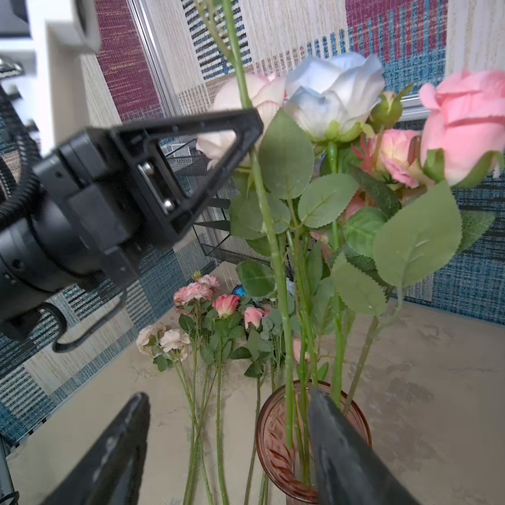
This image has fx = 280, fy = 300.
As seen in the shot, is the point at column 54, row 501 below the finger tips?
yes
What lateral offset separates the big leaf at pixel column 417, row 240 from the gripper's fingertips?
11.7 centimeters right
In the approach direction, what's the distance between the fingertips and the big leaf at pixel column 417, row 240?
roughly 10.1 centimeters
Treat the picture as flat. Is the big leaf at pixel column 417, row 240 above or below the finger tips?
above
